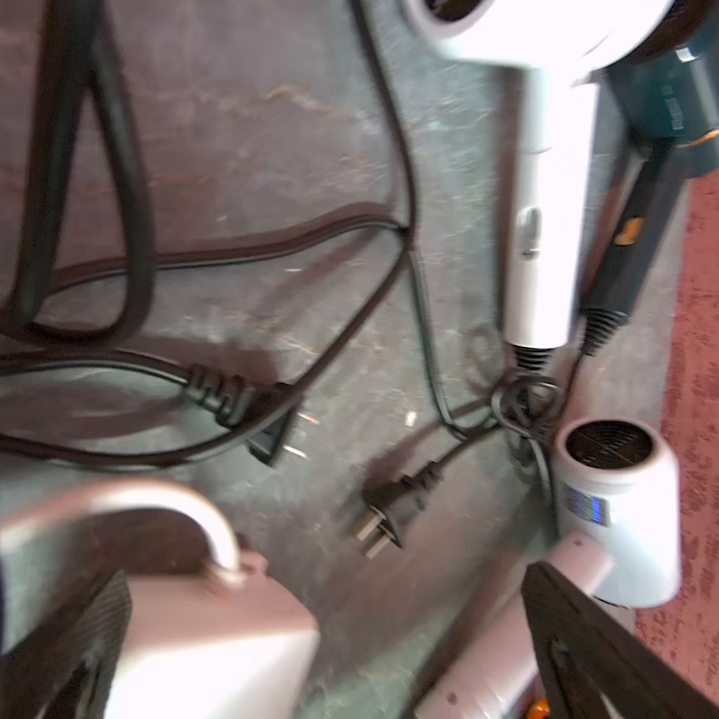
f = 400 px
Scanning the picture left to right like English text, which would you reach first, the black two-prong plug near (395, 500) or the white blow dryer near (563, 38)?
(a) the white blow dryer
(b) the black two-prong plug
(b) the black two-prong plug

Were the photo reflected across its vertical midline, where would the white blow dryer near (563, 38) end up, left or right?
(a) right
(b) left
(b) left

